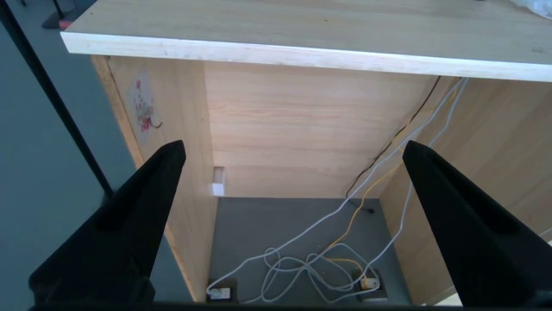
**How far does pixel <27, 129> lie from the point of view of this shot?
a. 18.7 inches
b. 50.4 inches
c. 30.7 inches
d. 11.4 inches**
b

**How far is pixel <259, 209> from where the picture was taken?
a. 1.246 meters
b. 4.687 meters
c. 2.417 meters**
a

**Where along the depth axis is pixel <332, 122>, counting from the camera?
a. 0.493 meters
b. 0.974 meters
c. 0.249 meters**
b

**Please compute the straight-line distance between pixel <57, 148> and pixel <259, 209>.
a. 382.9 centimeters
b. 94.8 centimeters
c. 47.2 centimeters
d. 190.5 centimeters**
b

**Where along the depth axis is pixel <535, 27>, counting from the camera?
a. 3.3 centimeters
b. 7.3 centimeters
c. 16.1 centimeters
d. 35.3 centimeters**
d

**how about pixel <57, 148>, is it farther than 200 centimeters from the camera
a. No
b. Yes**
a

